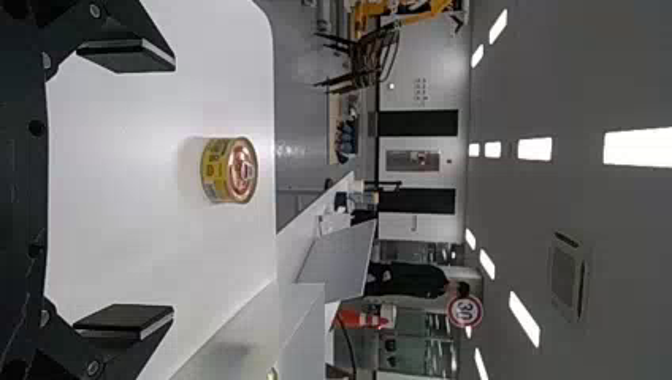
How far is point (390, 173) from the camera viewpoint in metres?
10.965

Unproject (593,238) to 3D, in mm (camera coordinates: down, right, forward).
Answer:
(470, 2434, 3216)

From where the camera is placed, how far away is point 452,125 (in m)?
10.269

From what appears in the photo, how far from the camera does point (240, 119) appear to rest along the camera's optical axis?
18.15 inches

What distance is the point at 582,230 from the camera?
342.2cm

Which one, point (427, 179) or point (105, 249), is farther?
point (427, 179)

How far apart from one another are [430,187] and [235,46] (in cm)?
1067.9

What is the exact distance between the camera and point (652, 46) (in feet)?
8.353

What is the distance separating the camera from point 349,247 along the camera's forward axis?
1.083m

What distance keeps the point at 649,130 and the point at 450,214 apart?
833.2 centimetres

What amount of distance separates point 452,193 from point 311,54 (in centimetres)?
764.6

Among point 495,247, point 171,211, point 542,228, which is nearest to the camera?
point 171,211

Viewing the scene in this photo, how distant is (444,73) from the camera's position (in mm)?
10104

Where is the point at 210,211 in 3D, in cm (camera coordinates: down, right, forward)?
(2.6, -14.4, 39.1)

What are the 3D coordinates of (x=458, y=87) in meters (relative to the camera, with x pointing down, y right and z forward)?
(-2.973, 3.596, 10.044)

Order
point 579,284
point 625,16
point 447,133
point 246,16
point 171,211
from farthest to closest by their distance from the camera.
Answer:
point 447,133
point 579,284
point 625,16
point 246,16
point 171,211

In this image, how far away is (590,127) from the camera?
334.8cm

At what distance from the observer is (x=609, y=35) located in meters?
3.091

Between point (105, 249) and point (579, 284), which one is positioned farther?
point (579, 284)

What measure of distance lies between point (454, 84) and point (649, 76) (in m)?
7.905

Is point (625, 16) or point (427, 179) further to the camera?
point (427, 179)

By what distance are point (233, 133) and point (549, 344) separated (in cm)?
498.2

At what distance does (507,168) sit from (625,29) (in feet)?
11.456
